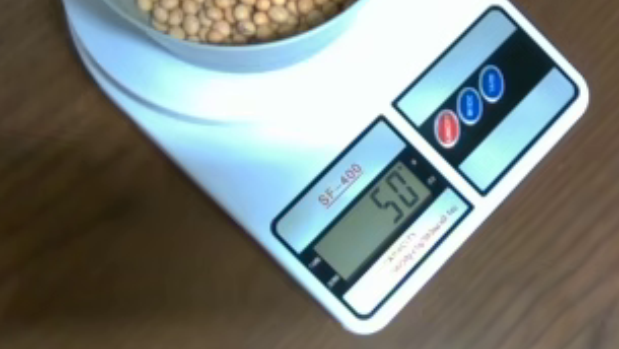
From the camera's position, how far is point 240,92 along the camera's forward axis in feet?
0.858

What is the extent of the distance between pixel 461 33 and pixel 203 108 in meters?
0.115

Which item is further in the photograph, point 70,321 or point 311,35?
point 70,321

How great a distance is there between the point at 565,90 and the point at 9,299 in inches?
9.96

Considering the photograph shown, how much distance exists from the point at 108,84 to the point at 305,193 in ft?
0.305

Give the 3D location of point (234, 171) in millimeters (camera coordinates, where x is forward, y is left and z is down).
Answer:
(269, 30, -1)

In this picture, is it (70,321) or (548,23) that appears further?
(548,23)

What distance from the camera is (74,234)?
0.936ft

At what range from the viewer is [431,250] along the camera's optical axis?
0.878 feet

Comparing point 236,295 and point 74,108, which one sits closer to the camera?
point 236,295

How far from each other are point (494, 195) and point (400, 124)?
0.049 m

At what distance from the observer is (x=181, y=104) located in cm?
26.3

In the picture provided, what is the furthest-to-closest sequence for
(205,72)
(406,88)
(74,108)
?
(74,108) > (406,88) > (205,72)

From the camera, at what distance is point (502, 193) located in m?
0.276

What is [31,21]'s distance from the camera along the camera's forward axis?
314 millimetres

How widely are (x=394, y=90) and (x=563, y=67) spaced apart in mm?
77

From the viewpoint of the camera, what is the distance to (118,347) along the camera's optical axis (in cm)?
27.2

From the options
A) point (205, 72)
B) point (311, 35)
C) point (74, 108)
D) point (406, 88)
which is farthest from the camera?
point (74, 108)

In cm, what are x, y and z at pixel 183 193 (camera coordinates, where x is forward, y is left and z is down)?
(29.0, 5.4, 0.9)

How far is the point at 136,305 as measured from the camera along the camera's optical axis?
27.7 centimetres

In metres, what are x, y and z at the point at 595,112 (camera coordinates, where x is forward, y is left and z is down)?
(0.301, -0.132, -0.029)

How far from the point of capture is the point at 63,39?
311 millimetres

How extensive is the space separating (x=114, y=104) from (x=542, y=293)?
0.675ft
